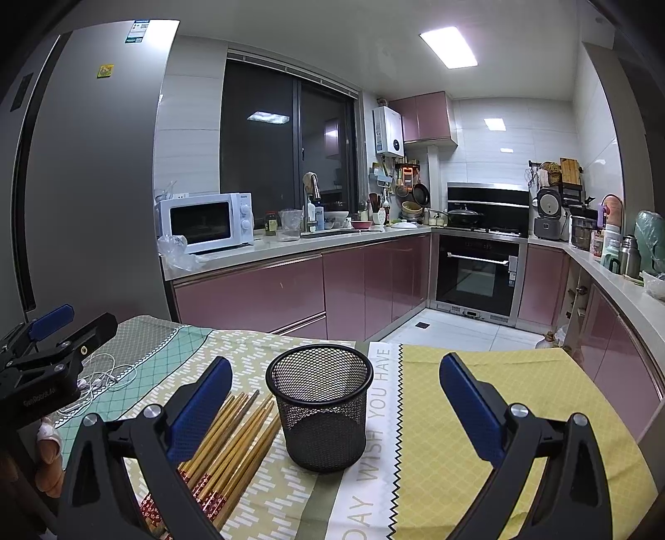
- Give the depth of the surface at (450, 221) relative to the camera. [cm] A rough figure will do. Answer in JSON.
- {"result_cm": 224}
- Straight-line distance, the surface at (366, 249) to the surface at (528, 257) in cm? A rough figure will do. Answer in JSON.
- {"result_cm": 135}
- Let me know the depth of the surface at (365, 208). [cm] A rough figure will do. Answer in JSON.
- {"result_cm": 234}
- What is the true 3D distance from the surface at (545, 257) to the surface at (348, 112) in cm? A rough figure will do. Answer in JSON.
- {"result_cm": 223}
